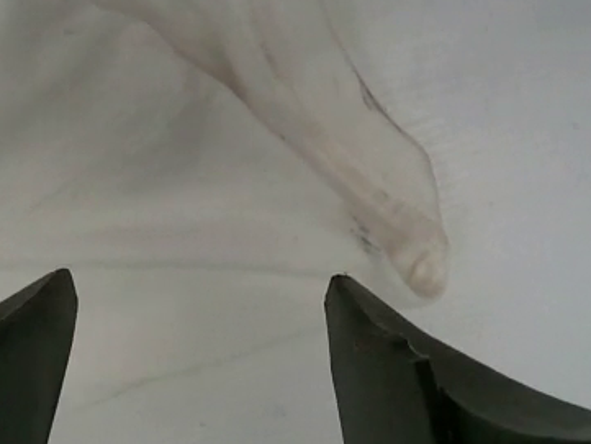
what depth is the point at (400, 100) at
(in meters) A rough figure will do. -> 0.23 m
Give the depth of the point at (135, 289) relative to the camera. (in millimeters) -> 245 mm
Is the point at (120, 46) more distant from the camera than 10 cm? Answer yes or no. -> yes
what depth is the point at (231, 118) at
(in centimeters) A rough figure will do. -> 22 cm
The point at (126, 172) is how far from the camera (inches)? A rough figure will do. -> 9 in
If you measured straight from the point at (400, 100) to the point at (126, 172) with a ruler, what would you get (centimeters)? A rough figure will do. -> 10 cm
